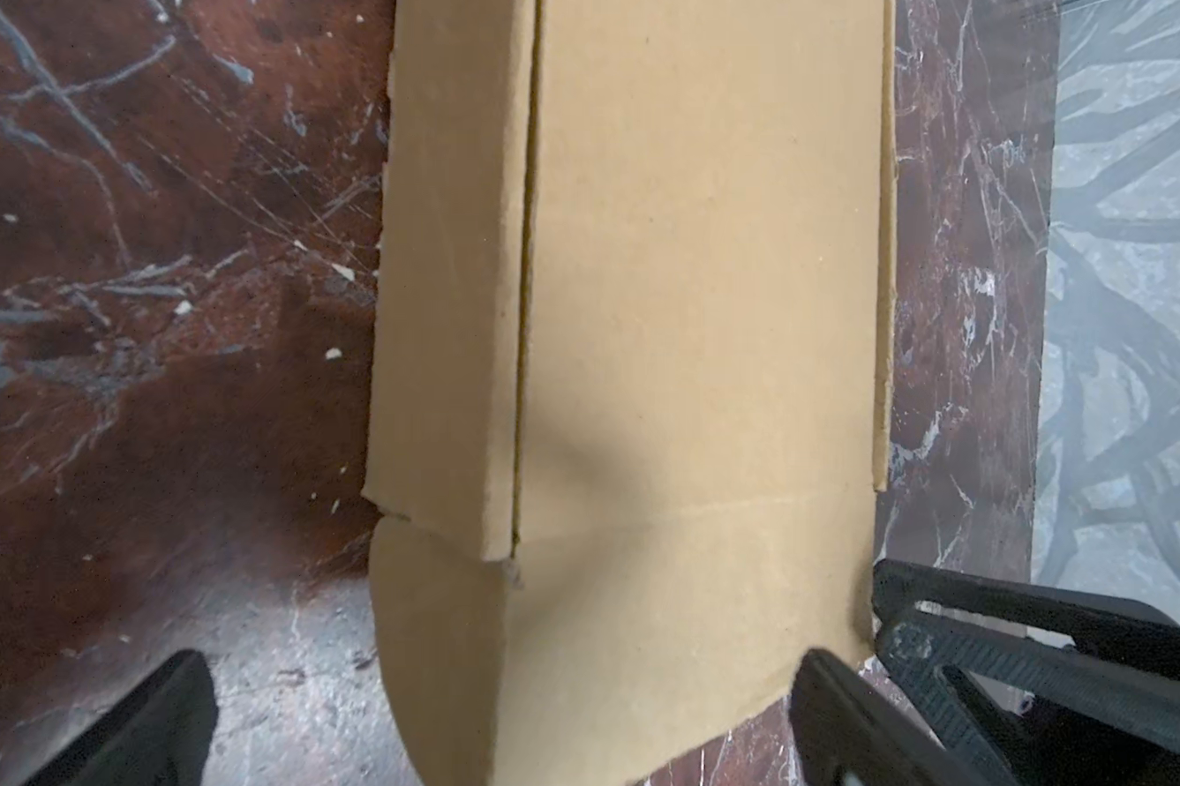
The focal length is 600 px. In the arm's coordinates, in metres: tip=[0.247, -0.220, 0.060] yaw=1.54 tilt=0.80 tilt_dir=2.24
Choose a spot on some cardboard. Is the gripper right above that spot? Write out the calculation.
Cardboard: pixel (626, 472)
Where the gripper would land: (473, 674)
Gap right in the image ≈ 0.032 m
Gap up in the image ≈ 0.028 m
Image right, in the arm's axes = (cos(yaw), sin(yaw)) = (cos(1.54), sin(1.54)) = (0.031, 1.000)
Image up, in the arm's axes = (-sin(yaw), cos(yaw)) = (-1.000, 0.031)
Move = gap right · image right + gap up · image up = 0.032 · (0.031, 1.000) + 0.028 · (-1.000, 0.031) = (-0.027, 0.033) m
New position = tip + move = (0.247, -0.220) + (-0.027, 0.033) = (0.220, -0.187) m
Distance to move = √((-0.027)² + 0.033²) = 0.043 m
Lined up (within 0.02 m)? 0.043 ≥ 0.02, so no
